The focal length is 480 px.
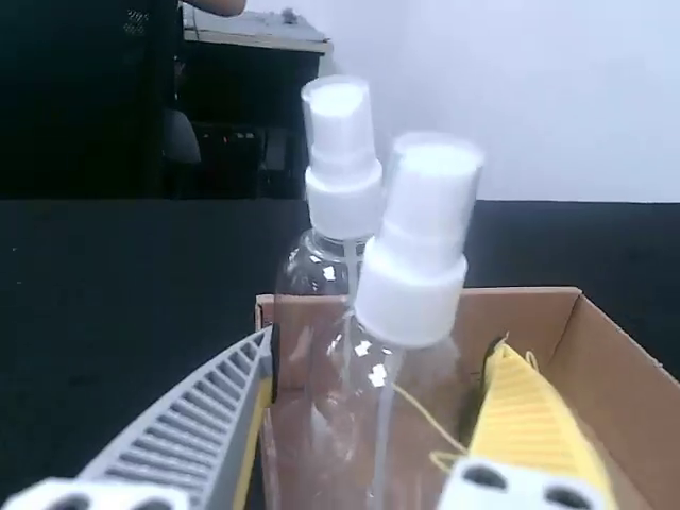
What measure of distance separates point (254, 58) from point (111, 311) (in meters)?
1.169

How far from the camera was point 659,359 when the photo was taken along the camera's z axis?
0.292m

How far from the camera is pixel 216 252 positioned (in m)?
0.329

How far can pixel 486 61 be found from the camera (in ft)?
3.099

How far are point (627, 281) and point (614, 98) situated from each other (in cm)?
46.5

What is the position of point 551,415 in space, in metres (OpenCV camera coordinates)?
(0.044, 0.033, 0.094)

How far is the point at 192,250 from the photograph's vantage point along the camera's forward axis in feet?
1.076

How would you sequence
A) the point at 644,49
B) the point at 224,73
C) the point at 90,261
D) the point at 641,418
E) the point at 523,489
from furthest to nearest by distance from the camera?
the point at 224,73
the point at 644,49
the point at 90,261
the point at 641,418
the point at 523,489

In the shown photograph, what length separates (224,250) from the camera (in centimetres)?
33.3

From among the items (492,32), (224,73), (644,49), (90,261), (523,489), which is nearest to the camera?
(523,489)

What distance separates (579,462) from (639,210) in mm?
494

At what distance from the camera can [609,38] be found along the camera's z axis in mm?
710

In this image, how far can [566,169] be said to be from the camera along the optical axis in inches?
31.56

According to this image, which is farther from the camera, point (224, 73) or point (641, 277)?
point (224, 73)

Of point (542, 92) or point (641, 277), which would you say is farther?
point (542, 92)

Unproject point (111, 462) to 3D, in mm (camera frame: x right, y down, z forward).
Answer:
(-35, 35, 78)

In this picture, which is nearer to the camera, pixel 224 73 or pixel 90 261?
pixel 90 261

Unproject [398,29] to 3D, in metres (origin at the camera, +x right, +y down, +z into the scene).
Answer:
(0.179, -0.550, 1.218)

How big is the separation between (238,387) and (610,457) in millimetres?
190

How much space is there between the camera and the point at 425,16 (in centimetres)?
112.0

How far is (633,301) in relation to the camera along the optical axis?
13.54 inches

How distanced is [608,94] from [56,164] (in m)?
0.765

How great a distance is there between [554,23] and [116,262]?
2.625 ft
